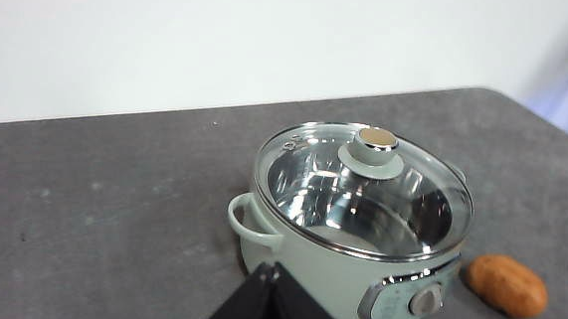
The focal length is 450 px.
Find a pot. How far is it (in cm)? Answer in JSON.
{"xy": [342, 265], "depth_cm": 41.0}
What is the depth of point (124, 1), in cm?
67.9
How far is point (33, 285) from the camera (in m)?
0.49
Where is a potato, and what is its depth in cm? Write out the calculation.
Position in the image: (508, 286)
Endpoints: (493, 307), (520, 264)
Apparent span = sqrt((520 - 493)^2 + (307 - 264)^2) = 51 px
Real span: about 6.2 cm
Depth = focal length * real span / apparent span = 450 * 6.2 / 51 = 54.7 cm
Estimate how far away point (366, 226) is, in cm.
60.6
